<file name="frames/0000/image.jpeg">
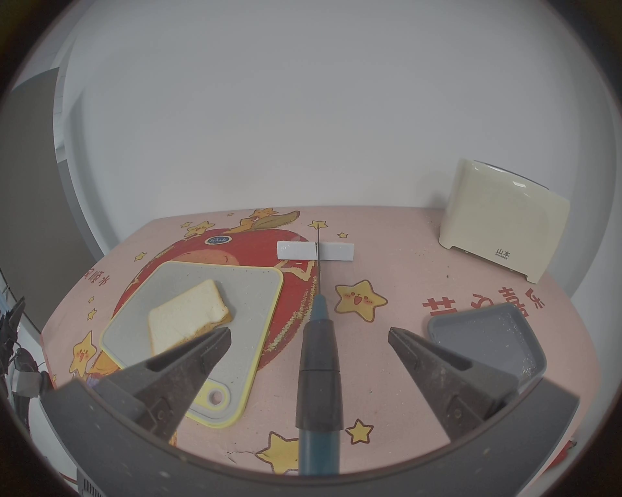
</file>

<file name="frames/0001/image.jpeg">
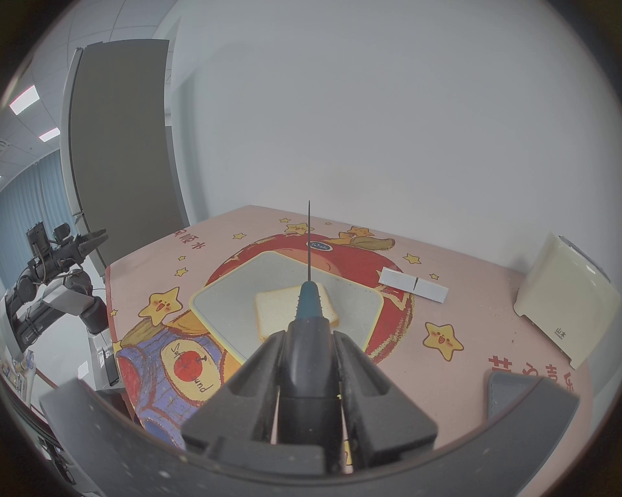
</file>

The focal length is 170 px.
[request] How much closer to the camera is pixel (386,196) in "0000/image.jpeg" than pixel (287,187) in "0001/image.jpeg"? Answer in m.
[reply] 0.146 metres.
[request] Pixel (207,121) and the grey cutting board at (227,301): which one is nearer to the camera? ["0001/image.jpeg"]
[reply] The grey cutting board at (227,301).
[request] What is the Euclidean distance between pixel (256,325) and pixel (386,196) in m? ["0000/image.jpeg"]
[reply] 0.398 metres.
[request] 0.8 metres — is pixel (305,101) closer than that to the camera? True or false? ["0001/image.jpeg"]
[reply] True.
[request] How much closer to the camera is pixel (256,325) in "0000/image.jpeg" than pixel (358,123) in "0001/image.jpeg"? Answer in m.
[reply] 0.191 metres.
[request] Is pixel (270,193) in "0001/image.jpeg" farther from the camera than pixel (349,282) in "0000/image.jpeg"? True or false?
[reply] True.
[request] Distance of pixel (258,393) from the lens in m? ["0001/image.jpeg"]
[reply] 0.046 metres.
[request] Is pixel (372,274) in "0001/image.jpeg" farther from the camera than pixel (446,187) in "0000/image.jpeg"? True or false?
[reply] False.
